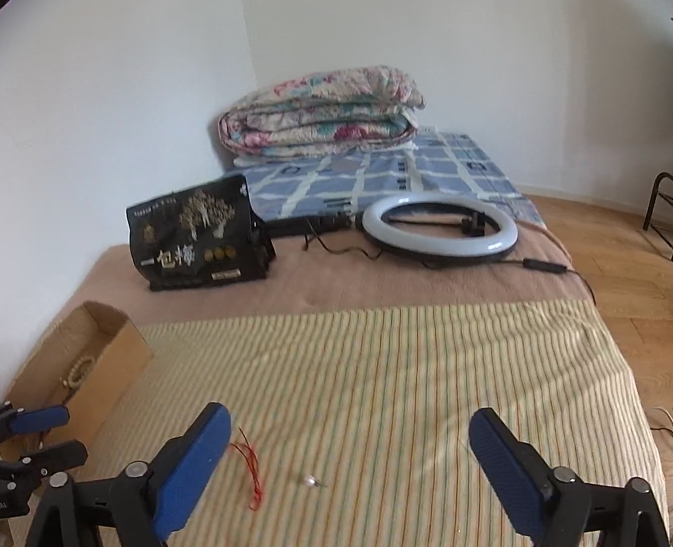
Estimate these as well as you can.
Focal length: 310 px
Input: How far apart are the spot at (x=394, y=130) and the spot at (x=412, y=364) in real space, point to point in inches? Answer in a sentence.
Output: The direct distance between the spot at (x=394, y=130) and the spot at (x=412, y=364) works out to 37.7 inches.
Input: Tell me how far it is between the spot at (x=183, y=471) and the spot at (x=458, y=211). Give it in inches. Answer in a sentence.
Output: Measured point to point, the spot at (x=183, y=471) and the spot at (x=458, y=211) are 22.5 inches apart.
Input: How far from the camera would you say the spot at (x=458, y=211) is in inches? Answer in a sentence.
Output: The distance between the lens and the spot at (x=458, y=211) is 21.3 inches.
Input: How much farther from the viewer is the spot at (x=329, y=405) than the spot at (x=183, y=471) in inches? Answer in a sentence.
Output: Measured from the camera, the spot at (x=329, y=405) sits behind the spot at (x=183, y=471) by 7.6 inches.
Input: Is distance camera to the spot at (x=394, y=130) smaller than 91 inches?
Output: yes
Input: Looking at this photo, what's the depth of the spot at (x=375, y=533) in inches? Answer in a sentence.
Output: The range from the camera to the spot at (x=375, y=533) is 6.3 inches.
